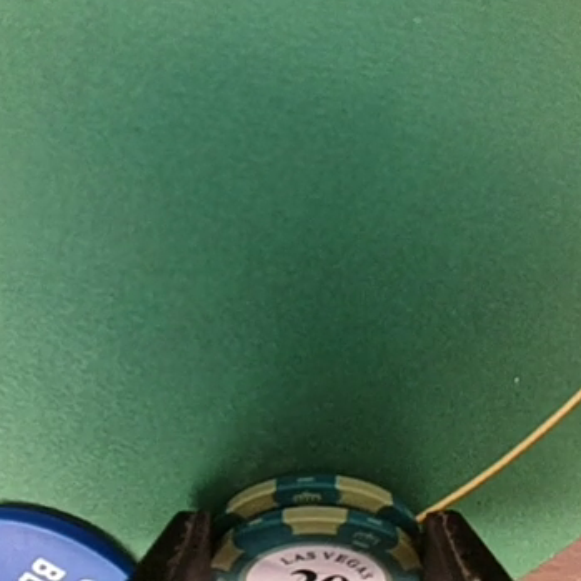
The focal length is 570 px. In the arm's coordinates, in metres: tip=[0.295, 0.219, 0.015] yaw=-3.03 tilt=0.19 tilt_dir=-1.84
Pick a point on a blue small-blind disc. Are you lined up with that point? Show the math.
Blue small-blind disc: at (39, 576)
Where the gripper would land: (317, 543)
Offset right in the picture: about -0.056 m
Offset up in the picture: about -0.011 m
Picture right, in the arm's axes = (cos(yaw), sin(yaw)) = (cos(-3.03), sin(-3.03)) = (-0.994, -0.111)
Picture up, in the arm's axes = (-sin(yaw), cos(yaw)) = (0.111, -0.994)
Move = offset right * picture right + offset up * picture up = -0.056 * (-0.994, -0.111) + (-0.011) * (0.111, -0.994) = (0.054, 0.017) m
Goal = tip + move = (0.295, 0.219) + (0.054, 0.017) = (0.349, 0.236) m
Length of the move = sqrt(0.054^2 + 0.017^2) = 0.057 m
Lined up (within 0.02 m)? 0.057 >= 0.02, so no
